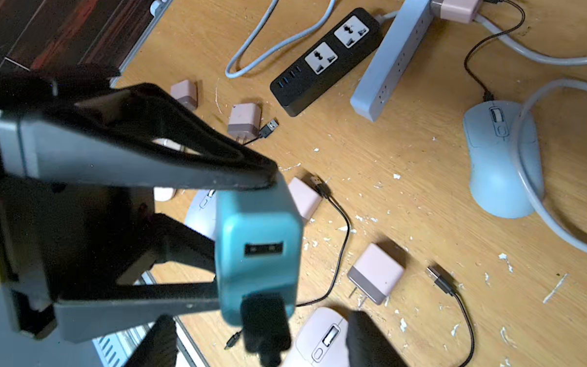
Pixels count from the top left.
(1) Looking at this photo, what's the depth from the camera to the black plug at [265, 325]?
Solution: 102 mm.
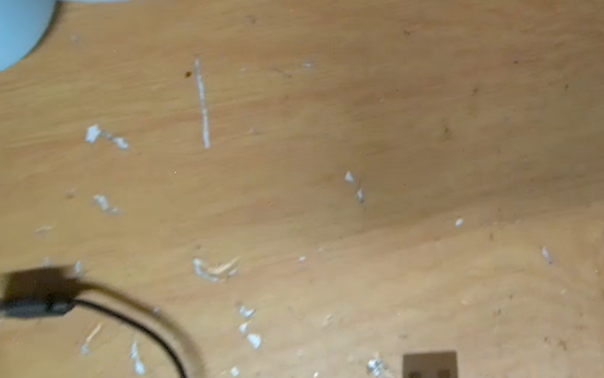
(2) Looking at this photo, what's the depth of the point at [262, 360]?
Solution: 196 mm.
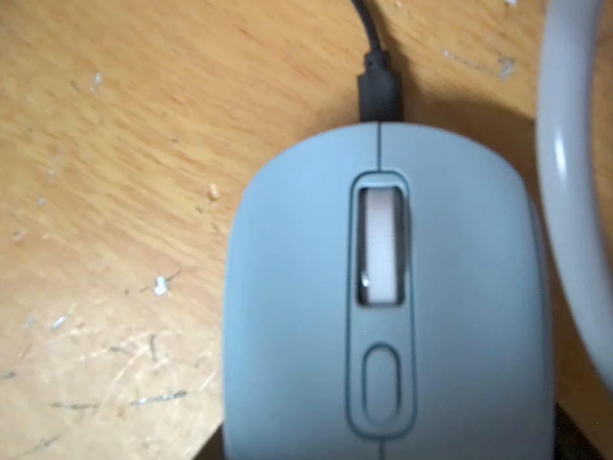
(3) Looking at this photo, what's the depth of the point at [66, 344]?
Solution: 116 mm.
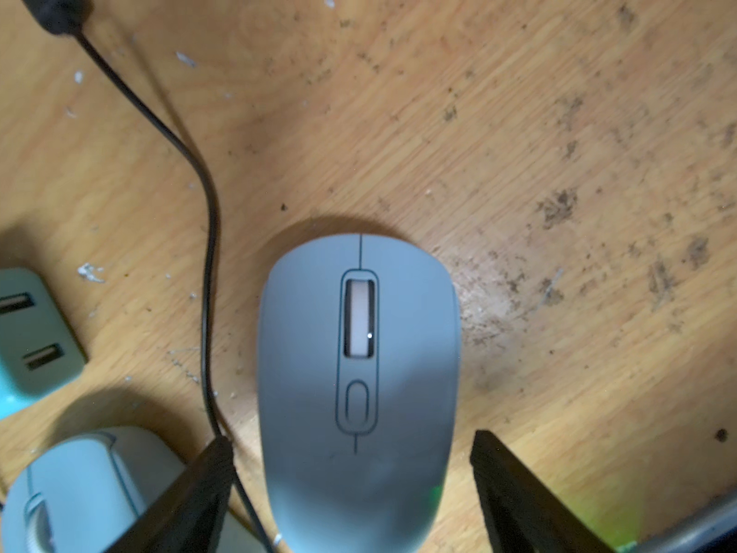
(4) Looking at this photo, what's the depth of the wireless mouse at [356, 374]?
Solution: 82 mm.
